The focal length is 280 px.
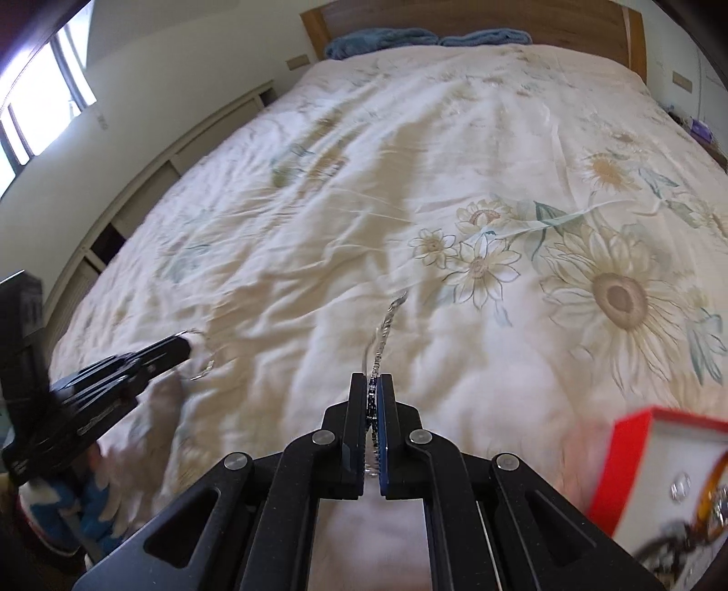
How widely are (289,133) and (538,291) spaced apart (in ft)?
1.93

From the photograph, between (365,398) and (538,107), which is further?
(538,107)

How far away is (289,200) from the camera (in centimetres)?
31.6

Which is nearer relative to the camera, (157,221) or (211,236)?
(211,236)

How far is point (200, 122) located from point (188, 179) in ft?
2.91

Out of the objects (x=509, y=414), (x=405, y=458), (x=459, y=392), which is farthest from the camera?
(x=459, y=392)

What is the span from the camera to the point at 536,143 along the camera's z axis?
265 millimetres

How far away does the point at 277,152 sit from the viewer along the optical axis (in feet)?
1.32

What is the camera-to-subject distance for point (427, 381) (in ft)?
0.54

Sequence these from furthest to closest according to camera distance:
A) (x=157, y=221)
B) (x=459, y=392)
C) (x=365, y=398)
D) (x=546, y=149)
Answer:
(x=157, y=221), (x=546, y=149), (x=459, y=392), (x=365, y=398)

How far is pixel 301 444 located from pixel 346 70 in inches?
50.17

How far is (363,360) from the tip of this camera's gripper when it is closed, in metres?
0.05

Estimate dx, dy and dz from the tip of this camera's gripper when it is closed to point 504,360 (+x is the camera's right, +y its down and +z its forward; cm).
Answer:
(7.8, -0.7, 2.1)

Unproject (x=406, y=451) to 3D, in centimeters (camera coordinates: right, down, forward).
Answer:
(1.1, 4.2, 7.6)

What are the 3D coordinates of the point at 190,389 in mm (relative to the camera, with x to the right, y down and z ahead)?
(-150, 67, 192)

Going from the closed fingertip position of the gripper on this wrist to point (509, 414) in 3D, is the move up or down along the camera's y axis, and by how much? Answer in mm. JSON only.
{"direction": "down", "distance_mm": 21}

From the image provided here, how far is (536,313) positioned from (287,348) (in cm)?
17.4

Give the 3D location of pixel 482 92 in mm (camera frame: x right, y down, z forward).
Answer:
(226, -442, 409)

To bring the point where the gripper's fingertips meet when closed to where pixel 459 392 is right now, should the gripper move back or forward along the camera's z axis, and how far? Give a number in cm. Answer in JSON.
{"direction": "forward", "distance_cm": 2.7}

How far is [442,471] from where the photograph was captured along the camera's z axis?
0.207 ft

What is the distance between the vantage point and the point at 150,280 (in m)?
0.29

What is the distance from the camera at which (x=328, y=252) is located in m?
0.22

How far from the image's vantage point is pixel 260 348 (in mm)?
207

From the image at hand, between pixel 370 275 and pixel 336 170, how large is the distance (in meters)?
0.20

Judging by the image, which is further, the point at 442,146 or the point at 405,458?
the point at 442,146

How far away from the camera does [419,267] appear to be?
0.21 meters

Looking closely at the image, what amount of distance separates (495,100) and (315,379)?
544 mm
